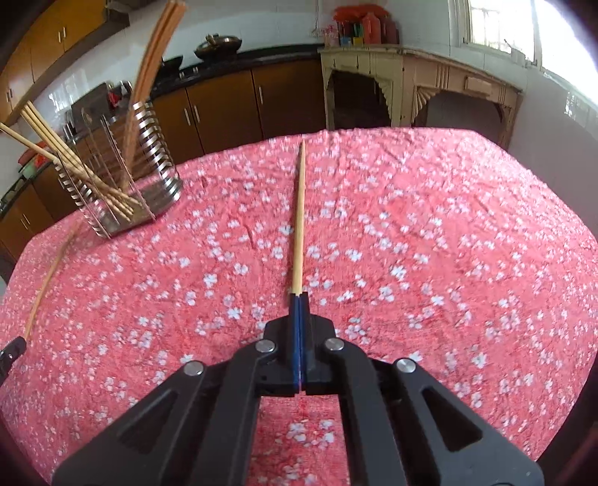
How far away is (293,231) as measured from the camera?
19.7 cm

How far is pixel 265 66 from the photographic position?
37.93 inches

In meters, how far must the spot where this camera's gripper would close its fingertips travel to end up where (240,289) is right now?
0.052

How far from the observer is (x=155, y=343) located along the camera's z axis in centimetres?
13.1

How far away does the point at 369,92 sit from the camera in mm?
1172

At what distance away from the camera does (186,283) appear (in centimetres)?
16.6

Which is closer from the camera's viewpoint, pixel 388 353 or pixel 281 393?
pixel 281 393

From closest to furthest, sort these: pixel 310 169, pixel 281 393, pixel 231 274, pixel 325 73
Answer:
pixel 281 393 < pixel 231 274 < pixel 310 169 < pixel 325 73

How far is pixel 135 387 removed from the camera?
0.105 m

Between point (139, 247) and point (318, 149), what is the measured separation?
0.263 m

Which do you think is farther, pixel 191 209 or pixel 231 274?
pixel 191 209

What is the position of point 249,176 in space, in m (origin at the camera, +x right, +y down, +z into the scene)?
(-0.060, -0.082, 0.267)

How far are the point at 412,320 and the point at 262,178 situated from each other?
0.706 ft

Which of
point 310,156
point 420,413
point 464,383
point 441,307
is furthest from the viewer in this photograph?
point 310,156

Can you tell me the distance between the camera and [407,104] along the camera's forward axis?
0.542 metres

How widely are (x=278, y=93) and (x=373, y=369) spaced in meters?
1.374

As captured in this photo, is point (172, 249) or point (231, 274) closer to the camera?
point (231, 274)

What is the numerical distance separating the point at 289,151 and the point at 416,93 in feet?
1.758

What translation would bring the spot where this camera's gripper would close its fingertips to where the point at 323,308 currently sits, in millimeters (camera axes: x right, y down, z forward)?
(15, 5, 15)

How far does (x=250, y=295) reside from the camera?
155 millimetres

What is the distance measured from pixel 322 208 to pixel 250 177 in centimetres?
10.7

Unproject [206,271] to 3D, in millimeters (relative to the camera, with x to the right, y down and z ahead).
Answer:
(-74, 22, 174)

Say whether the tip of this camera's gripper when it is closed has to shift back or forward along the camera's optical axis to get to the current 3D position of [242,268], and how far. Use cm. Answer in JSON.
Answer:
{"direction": "forward", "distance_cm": 4.4}

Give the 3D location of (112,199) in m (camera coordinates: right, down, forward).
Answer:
(-0.226, -0.054, 0.208)

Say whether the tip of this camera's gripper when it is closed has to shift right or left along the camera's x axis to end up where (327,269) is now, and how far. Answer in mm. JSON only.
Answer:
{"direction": "right", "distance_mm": 20}

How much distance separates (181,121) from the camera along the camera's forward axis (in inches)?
41.28

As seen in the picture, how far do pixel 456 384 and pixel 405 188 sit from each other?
0.200 metres
